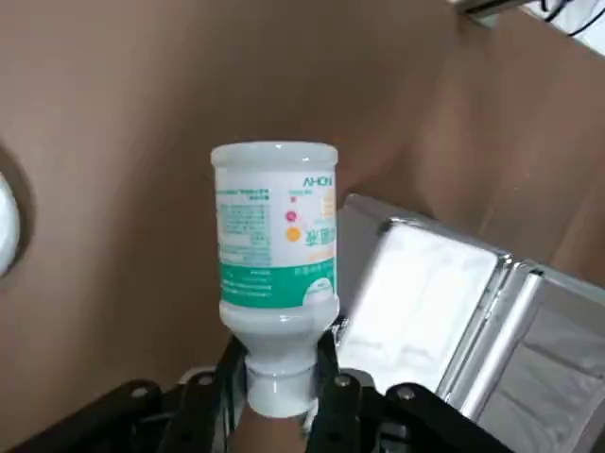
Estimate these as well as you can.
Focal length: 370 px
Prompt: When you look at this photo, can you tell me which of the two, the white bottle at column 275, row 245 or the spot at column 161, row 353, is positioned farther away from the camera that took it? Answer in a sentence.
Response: The spot at column 161, row 353 is deeper.

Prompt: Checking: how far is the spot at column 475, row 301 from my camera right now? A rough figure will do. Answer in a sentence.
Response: It's about 40 cm away.

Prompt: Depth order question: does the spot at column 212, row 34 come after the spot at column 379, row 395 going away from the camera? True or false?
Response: true

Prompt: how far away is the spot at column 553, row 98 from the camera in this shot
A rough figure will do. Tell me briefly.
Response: Roughly 48 cm from the viewpoint.

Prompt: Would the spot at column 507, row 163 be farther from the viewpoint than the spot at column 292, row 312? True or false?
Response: true

